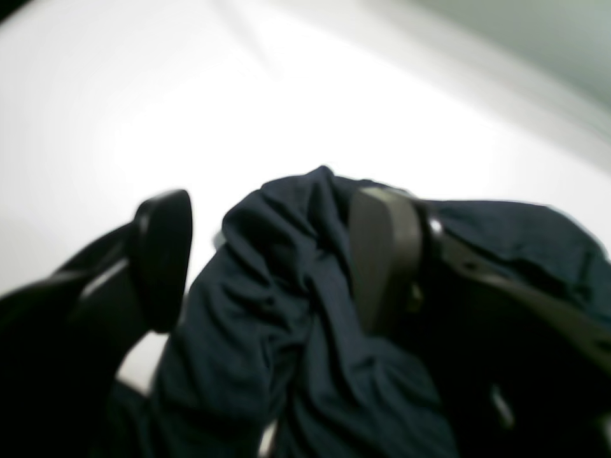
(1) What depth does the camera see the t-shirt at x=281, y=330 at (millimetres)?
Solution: Roughly 218 millimeters from the viewpoint.
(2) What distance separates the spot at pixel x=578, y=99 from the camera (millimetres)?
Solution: Roughly 498 millimeters from the viewpoint.
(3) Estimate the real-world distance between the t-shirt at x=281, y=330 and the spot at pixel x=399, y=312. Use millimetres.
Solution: Just about 142 millimeters.
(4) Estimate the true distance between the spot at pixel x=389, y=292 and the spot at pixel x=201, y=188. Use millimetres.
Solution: I'd say 221 millimeters.
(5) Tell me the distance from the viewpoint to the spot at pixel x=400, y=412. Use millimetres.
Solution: Somewhere near 214 millimeters.
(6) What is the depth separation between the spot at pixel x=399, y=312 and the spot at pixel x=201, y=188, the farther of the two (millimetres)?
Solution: Around 187 millimeters deeper.
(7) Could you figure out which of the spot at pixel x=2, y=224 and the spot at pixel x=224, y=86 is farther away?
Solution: It would be the spot at pixel x=224, y=86.
